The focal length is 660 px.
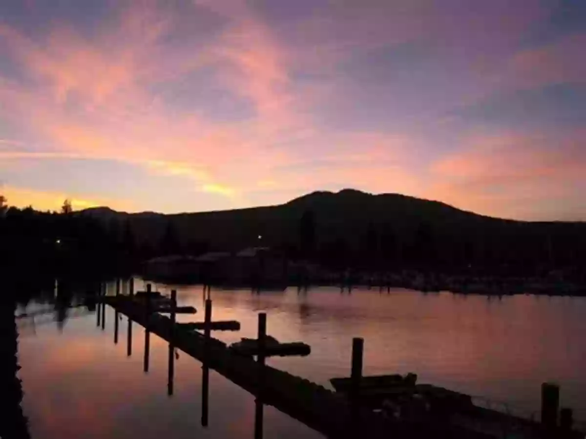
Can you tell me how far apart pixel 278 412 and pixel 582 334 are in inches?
1646

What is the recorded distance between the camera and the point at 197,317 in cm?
6506

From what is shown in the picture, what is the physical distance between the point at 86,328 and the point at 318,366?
24.4 metres

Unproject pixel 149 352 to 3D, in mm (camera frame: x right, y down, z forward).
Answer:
(-8719, 8068, 39875)

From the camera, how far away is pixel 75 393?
30891 mm

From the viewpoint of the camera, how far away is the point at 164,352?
43.5m

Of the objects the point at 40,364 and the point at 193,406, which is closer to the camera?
the point at 193,406

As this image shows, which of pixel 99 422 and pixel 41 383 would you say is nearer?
pixel 99 422

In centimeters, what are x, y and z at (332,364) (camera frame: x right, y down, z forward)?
(229, 842, 3825)

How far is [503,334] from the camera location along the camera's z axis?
2303 inches

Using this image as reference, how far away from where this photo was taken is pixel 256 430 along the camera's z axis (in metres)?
22.5

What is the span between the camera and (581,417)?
91.1 feet

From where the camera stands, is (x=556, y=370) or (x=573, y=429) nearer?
(x=573, y=429)

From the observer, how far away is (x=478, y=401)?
3006cm

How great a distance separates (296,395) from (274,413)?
5155 mm

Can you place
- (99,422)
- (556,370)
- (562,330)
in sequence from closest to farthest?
(99,422), (556,370), (562,330)

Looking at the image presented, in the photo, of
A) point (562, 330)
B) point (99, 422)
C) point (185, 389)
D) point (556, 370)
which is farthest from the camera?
point (562, 330)

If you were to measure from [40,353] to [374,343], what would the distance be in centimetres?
2326

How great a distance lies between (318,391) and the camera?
22.1 metres

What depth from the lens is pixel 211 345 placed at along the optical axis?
32.8 m

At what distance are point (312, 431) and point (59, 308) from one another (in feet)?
144

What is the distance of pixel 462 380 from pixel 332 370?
718 centimetres

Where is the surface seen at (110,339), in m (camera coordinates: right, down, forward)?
(-13.29, 8.74, 47.94)
